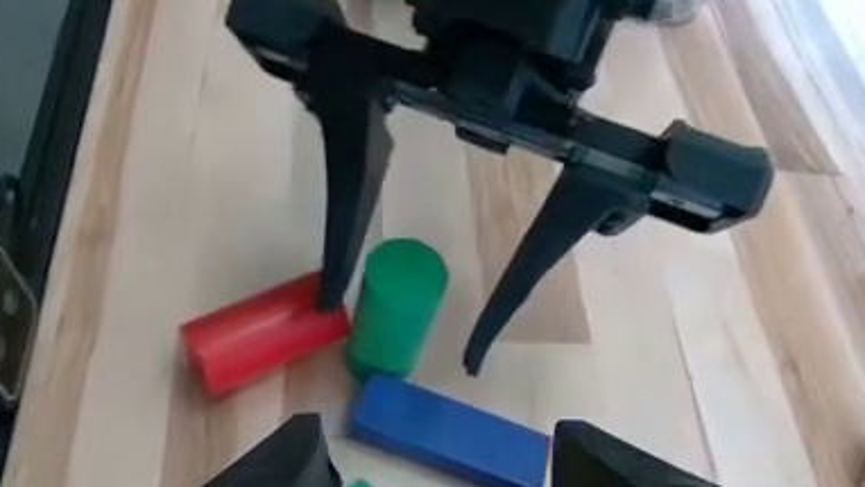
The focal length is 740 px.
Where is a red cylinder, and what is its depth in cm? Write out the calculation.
Position in the image: (261, 331)
Edges: (251, 300), (281, 366)
Size in pixels = √((281 - 251)² + (366 - 300)²) = 72 px
Physical size ≈ 2.7 cm
Depth = focal length · physical size / size in pixels = 740 · 2.7 / 72 = 27.8 cm
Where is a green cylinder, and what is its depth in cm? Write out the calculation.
Position in the image: (406, 275)
Edges: (359, 302), (434, 319)
Size in pixels = √((434 - 359)² + (319 - 302)²) = 77 px
Physical size ≈ 2.7 cm
Depth = focal length · physical size / size in pixels = 740 · 2.7 / 77 = 25.9 cm
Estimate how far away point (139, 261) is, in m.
0.312
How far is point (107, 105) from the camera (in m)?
0.355
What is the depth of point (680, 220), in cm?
25.9
